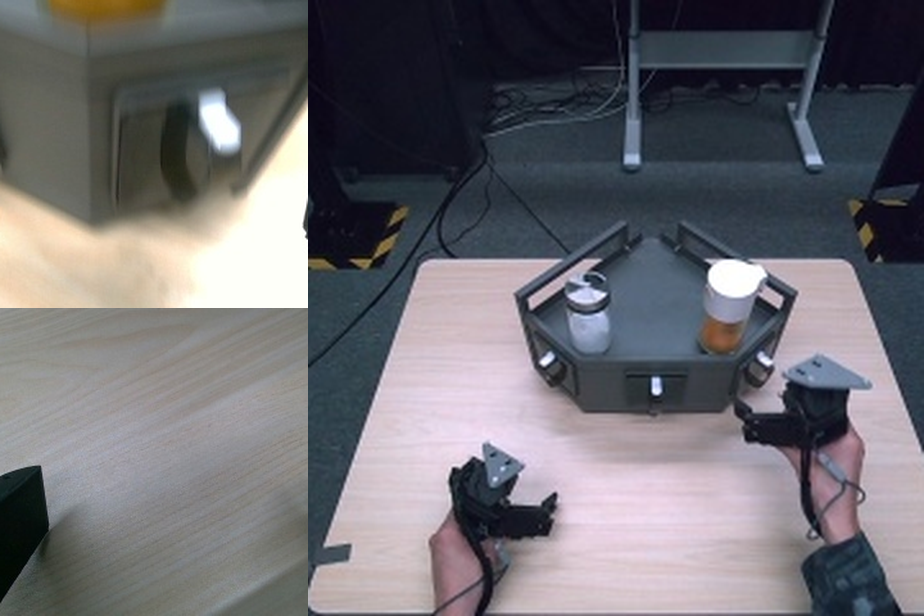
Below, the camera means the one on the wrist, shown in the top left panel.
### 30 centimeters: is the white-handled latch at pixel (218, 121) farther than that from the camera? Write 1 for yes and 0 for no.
0

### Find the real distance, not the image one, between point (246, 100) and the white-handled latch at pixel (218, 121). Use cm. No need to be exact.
around 3 centimeters

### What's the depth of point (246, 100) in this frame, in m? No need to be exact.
around 0.15 meters

